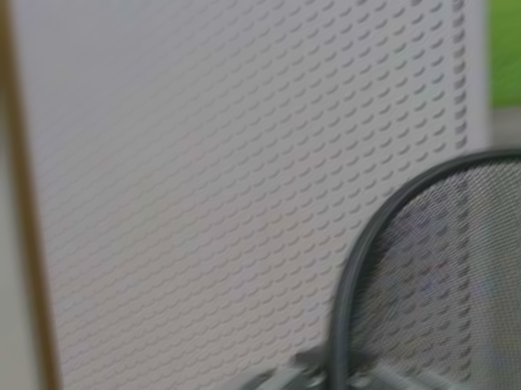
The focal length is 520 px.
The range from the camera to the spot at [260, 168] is 55 centimeters.
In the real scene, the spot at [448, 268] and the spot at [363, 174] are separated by 12 centimeters, point to point.
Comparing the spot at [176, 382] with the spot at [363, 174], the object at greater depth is the spot at [176, 382].
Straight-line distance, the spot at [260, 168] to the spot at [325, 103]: 10 centimeters.
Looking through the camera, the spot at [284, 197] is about 54 centimeters away.
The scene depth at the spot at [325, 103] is 52 centimeters.
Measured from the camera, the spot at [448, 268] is 48 centimeters away.
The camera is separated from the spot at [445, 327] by 49 centimeters.
